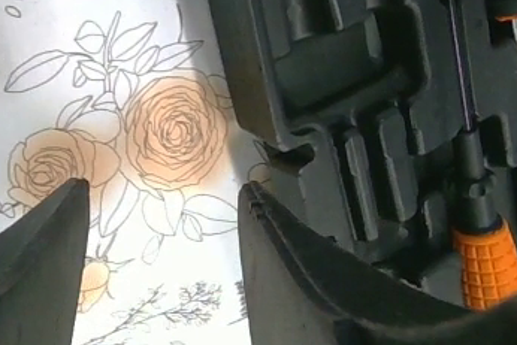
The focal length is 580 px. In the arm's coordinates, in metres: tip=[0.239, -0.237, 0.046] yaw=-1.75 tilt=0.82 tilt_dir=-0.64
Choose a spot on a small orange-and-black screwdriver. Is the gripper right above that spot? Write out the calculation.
Small orange-and-black screwdriver: pixel (492, 272)
Spot straight below the gripper: (110, 161)
Gap right in the image: about 0.142 m
Gap up in the image: about -0.050 m
Image right, in the arm's axes = (cos(yaw), sin(yaw)) = (cos(-1.75), sin(-1.75)) = (-0.178, -0.984)
Image up, in the arm's axes = (-sin(yaw), cos(yaw)) = (0.984, -0.178)
Move = gap right * image right + gap up * image up = 0.142 * (-0.178, -0.984) + (-0.050) * (0.984, -0.178) = (-0.074, -0.131) m
Target = tip + move = (0.239, -0.237) + (-0.074, -0.131) = (0.165, -0.368) m
Length of the move = sqrt((-0.074)^2 + (-0.131)^2) = 0.150 m
Lined up (within 0.02 m)? 0.150 >= 0.02, so no
